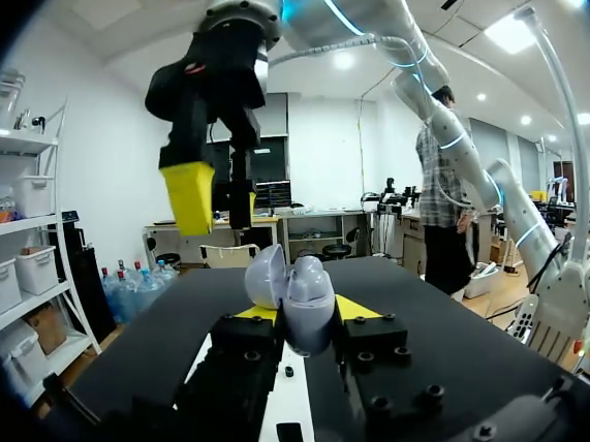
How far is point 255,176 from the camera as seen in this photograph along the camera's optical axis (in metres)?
3.015

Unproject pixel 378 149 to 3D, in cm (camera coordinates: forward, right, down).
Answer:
(288.6, 121.3, -104.7)

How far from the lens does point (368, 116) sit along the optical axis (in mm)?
2846

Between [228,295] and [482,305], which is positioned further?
[482,305]

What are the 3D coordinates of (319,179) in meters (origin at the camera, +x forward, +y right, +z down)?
(2.926, 0.337, -0.572)

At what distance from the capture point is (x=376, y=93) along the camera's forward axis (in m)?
2.619

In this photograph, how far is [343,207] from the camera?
115.67 inches

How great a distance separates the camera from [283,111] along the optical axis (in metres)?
2.862

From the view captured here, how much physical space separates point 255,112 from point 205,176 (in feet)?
10.540

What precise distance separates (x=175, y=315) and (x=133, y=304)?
145.0 cm

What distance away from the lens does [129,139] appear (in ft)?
6.242

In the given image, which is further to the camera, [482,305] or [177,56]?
[177,56]

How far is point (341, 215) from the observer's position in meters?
2.663

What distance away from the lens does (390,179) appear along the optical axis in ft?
7.094

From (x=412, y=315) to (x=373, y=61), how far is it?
102.51 inches

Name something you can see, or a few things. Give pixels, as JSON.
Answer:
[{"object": "earbud case", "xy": [308, 297]}]

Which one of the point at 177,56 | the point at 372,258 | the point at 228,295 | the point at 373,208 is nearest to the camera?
the point at 228,295

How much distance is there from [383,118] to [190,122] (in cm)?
333.0
